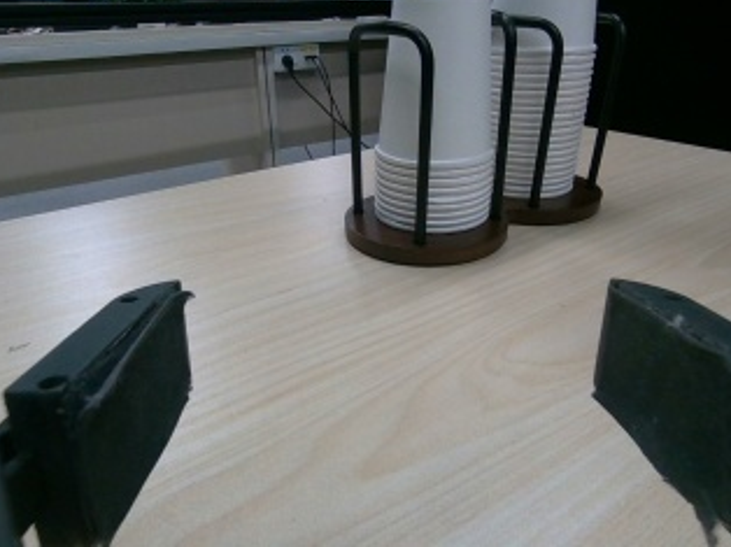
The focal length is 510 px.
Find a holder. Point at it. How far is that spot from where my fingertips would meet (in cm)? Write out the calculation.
Where the fingertips would meet: pixel (397, 301), depth ≈ 11.4 cm
Holder: pixel (392, 245), depth ≈ 29.7 cm
Ahead = object depth - fingertip depth = 29.7 - 11.4 = 18.3 cm
Right of the fingertips ≈ 1.3 cm
Down from the fingertips ≈ -2.1 cm
Straight-line distance = √(ahead² + right² + down²) = √(18.3² + 1.3² + (-2.1)²) = 18.5 cm
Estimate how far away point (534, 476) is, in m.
0.17
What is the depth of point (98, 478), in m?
0.06
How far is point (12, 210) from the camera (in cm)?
142.9
